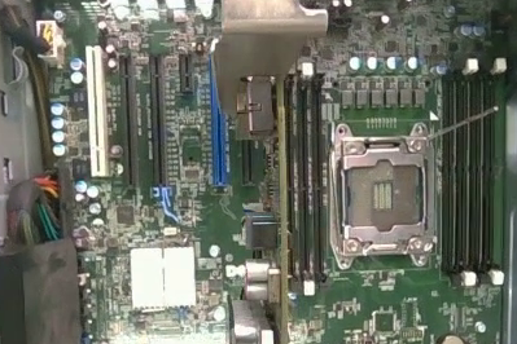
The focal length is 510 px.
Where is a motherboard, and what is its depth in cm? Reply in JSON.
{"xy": [394, 98], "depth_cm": 35.6}
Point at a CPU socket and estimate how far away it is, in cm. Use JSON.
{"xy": [382, 175], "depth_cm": 36.2}
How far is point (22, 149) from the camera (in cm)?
31.9
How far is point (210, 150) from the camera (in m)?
0.358
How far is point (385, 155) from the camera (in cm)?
35.9
